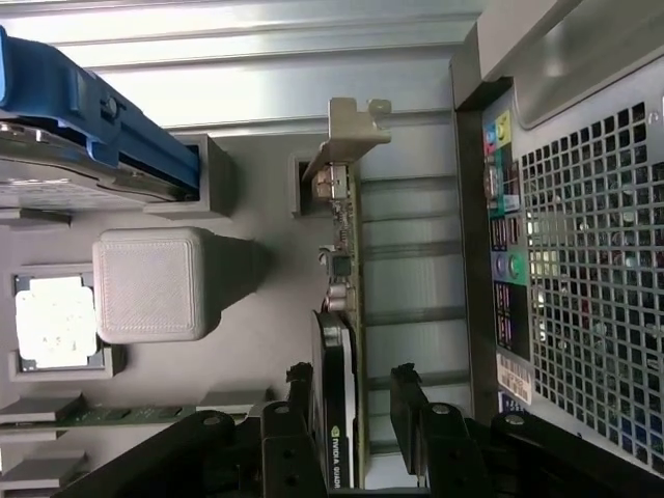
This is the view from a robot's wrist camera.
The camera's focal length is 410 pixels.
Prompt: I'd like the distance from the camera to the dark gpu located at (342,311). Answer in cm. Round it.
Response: 17 centimeters

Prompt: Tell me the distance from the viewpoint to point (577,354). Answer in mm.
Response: 158 millimeters

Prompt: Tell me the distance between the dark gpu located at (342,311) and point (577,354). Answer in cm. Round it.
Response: 9 centimeters

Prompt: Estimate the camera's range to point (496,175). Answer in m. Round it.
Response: 0.21 meters

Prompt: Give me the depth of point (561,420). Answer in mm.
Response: 169 millimeters

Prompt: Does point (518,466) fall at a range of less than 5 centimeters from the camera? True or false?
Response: false

